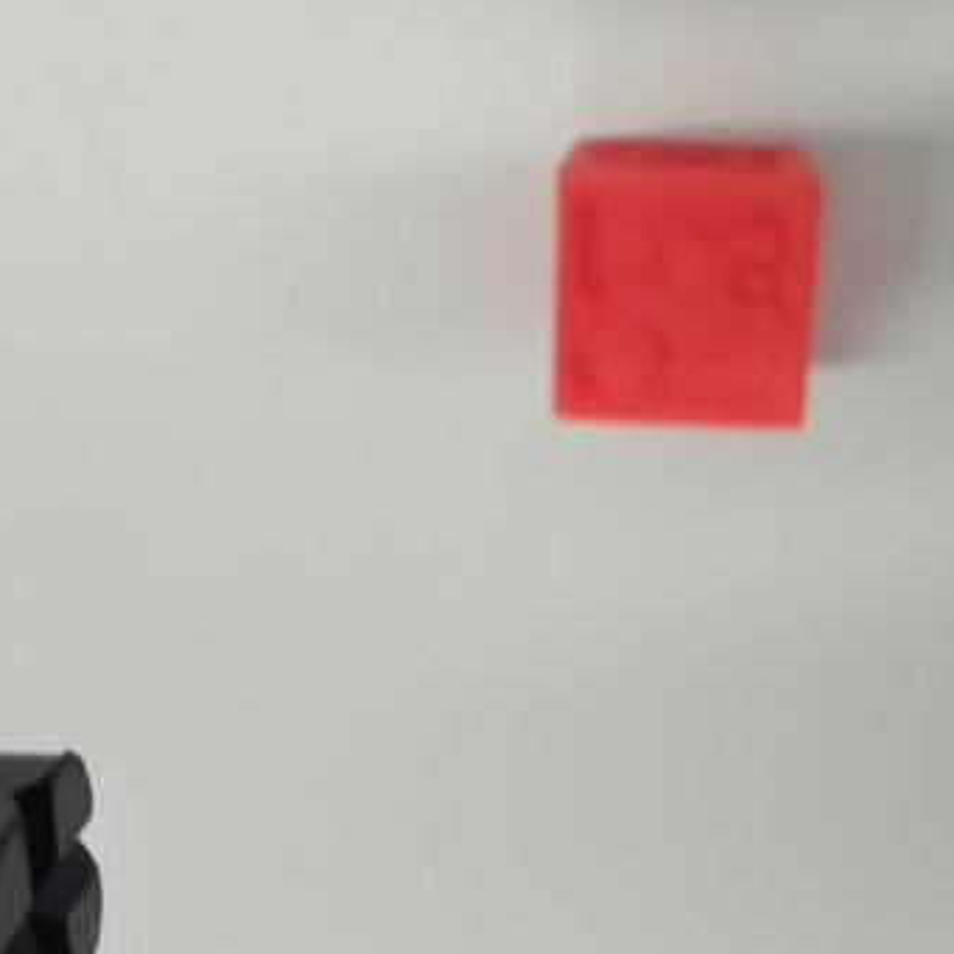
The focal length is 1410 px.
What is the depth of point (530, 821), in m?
0.39
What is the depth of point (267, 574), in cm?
36.9
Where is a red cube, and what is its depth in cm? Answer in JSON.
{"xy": [684, 239], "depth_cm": 29.0}
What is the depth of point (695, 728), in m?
0.38
